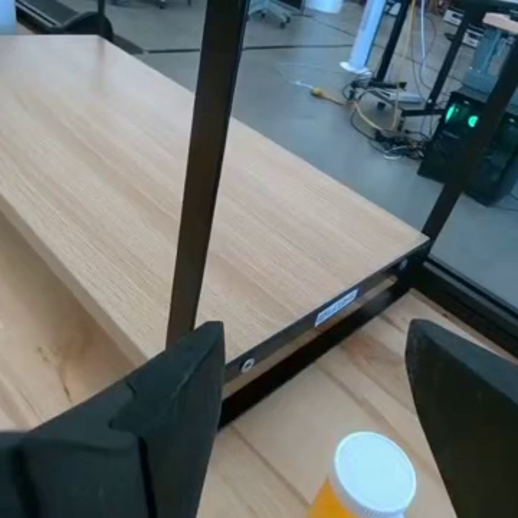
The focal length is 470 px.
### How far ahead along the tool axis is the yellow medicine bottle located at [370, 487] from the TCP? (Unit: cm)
1.4

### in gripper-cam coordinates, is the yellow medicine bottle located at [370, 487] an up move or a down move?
down

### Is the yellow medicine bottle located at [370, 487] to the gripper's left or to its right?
right

